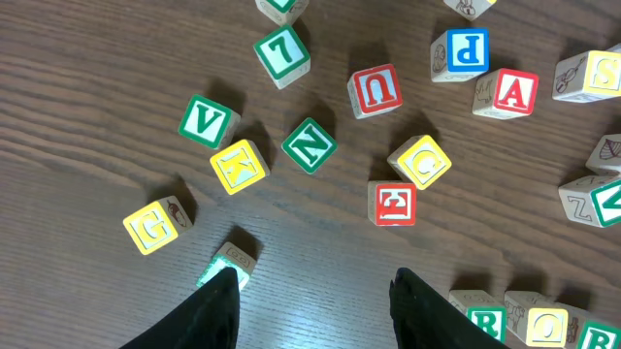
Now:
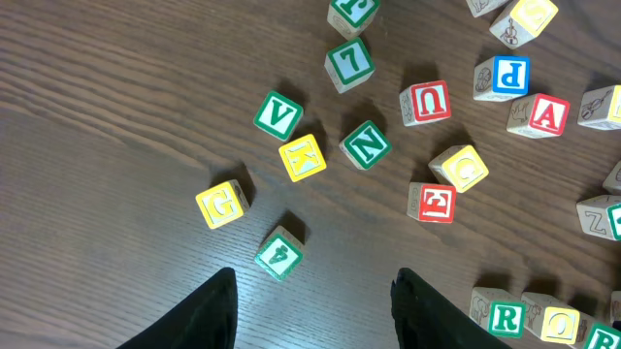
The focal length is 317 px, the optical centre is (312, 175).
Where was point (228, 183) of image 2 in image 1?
[158, 203]
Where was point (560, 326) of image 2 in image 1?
[546, 328]
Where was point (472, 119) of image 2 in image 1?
[432, 104]
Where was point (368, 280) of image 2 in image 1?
[331, 293]
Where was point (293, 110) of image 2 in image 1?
[221, 113]
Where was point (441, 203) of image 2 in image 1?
[401, 203]
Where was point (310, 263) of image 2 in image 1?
[266, 279]
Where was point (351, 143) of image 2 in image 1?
[291, 146]
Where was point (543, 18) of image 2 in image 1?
out of view
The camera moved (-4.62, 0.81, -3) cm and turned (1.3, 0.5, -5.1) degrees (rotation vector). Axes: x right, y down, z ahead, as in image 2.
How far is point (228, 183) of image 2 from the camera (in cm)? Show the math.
Match in image 1: (158, 203)
Lens distortion: small
Corrected for the turn = (158, 203) rotated by (-1.3, -0.5, 5.1) degrees = (152, 196)
Parallax in x = 152 − 228 = -76 px
Pixels from centre = 152 − 312 = -160 px
Depth = (focal length × move right − pixels from centre × move ahead) ÷ parallax = (317 × (-4.62) − (-160) × (-3)) ÷ (-76) = (-1464.54 − 480) ÷ (-76) = -1944.54 ÷ (-76) = 25.6 cm
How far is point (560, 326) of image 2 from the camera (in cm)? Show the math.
Match in image 1: (546, 328)
Lens distortion: small
Corrected for the turn = (546, 328) rotated by (-1.3, -0.5, 5.1) degrees = (530, 356)
Parallax in x = 530 − 560 = -30 px
Pixels from centre = 530 − 312 = 218 px
Depth = (focal length × move right − pixels from centre × move ahead) ÷ parallax = (317 × (-4.62) − 218 × (-3)) ÷ (-30) = (-1464.54 − (-654)) ÷ (-30) = -810.54 ÷ (-30) = 27.0 cm
